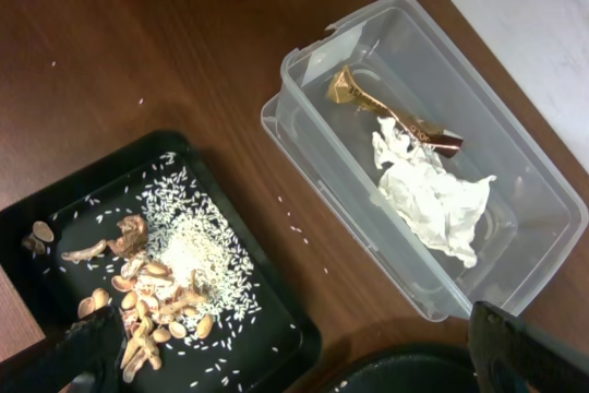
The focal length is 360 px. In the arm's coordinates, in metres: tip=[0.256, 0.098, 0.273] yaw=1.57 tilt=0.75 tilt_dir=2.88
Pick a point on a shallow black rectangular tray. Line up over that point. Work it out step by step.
Shallow black rectangular tray: pixel (52, 289)
Spot straight below the gripper: (231, 300)
Gap right in the picture ≈ -0.164 m
Gap up in the picture ≈ 0.008 m
Picture right, in the arm's axes = (cos(yaw), sin(yaw)) = (cos(1.57), sin(1.57)) = (0.001, 1.000)
Picture up, in the arm's axes = (-sin(yaw), cos(yaw)) = (-1.000, 0.001)
Move = gap right × picture right + gap up × picture up = -0.164 × (0.001, 1.000) + 0.008 × (-1.000, 0.001) = (-0.008, -0.164) m
New position = tip + move = (0.256, 0.098) + (-0.008, -0.164) = (0.248, -0.066) m
Length of the move = √((-0.008)² + (-0.164)²) = 0.164 m
Lined up to begin with (within 0.02 m)? 0.164 ≥ 0.02, so no
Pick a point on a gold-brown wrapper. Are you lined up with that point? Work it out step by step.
Gold-brown wrapper: pixel (346, 93)
Spot straight below the gripper: (231, 300)
Gap right in the picture ≈ 0.119 m
Gap up in the picture ≈ 0.240 m
Picture right, in the arm's axes = (cos(yaw), sin(yaw)) = (cos(1.57), sin(1.57)) = (0.001, 1.000)
Picture up, in the arm's axes = (-sin(yaw), cos(yaw)) = (-1.000, 0.001)
Move = gap right × picture right + gap up × picture up = 0.119 × (0.001, 1.000) + 0.240 × (-1.000, 0.001) = (-0.240, 0.119) m
New position = tip + move = (0.256, 0.098) + (-0.240, 0.119) = (0.016, 0.217) m
Length of the move = √((-0.240)² + 0.119²) = 0.268 m
Lined up (within 0.02 m)? 0.268 ≥ 0.02, so no
